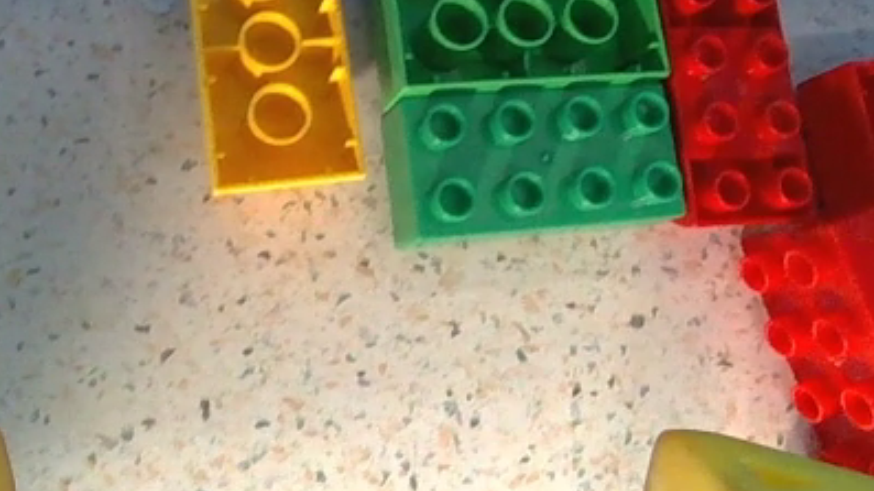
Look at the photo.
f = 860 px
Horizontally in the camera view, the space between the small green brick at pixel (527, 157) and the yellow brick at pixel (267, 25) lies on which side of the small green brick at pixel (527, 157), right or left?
left
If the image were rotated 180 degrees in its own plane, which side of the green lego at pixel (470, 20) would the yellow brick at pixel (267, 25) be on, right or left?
right
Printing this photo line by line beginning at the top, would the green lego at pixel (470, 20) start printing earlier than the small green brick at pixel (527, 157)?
yes
